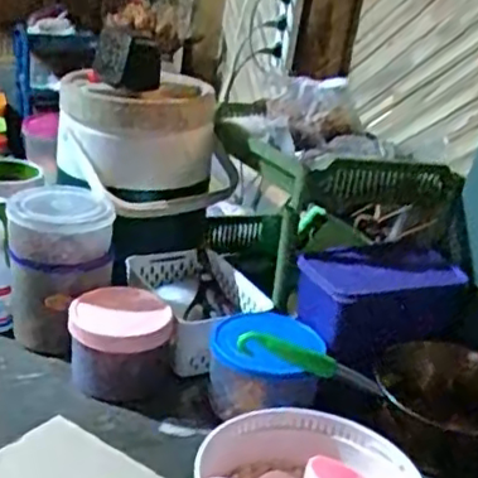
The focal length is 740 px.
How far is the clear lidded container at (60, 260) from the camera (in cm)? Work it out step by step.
Edge pixels: (60, 184), (60, 356)
Actual size ≈ 23.2 cm
Size in pixels = 356 − 184 = 172 px
Depth = focal length × actual size ÷ size in pixels = 740 × 23.2 ÷ 172 = 99.8 cm
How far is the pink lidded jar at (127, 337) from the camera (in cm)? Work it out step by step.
Edge pixels: (120, 286), (120, 402)
Actual size ≈ 14.8 cm
Size in pixels = 402 − 286 = 116 px
Depth = focal length × actual size ÷ size in pixels = 740 × 14.8 ÷ 116 = 94.4 cm
